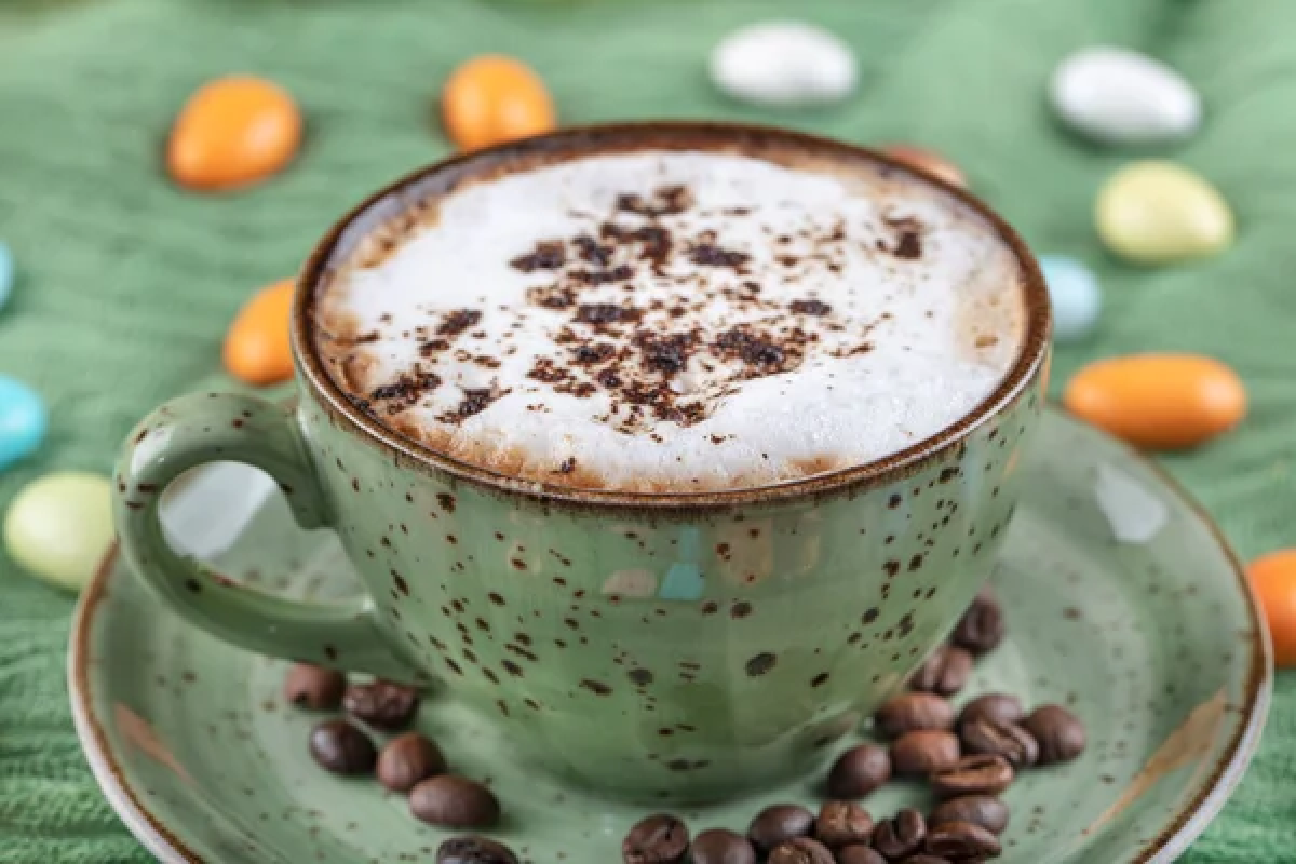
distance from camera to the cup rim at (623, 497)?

Somewhere near 28.4 centimeters.

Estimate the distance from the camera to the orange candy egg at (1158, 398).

The orange candy egg at (1158, 398) sits about 41.1 centimeters away.

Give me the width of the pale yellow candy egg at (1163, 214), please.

That'd be about 1.8 centimeters.

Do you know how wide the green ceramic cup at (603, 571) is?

Best guess: 10.0 centimeters.

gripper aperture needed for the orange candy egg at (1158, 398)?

Around 1.5 centimeters across.

